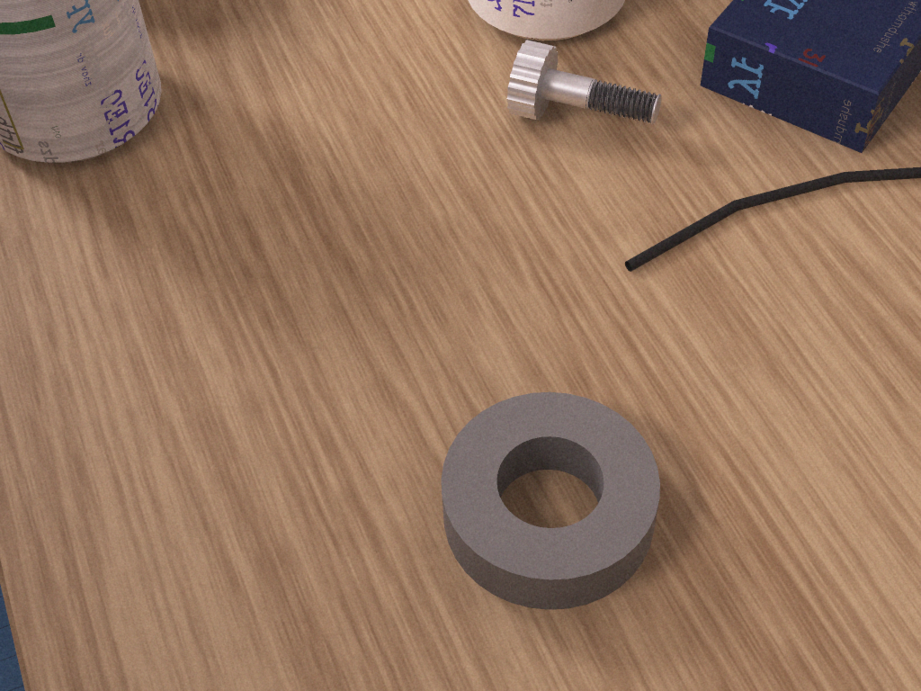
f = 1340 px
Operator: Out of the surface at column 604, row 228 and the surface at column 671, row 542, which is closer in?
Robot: surface at column 671, row 542
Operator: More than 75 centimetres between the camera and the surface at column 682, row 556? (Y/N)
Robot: N
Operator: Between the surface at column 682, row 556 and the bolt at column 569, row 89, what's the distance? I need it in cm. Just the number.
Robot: 19.1
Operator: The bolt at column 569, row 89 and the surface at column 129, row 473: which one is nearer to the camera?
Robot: surface at column 129, row 473
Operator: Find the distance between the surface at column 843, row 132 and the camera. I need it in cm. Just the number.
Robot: 50.4
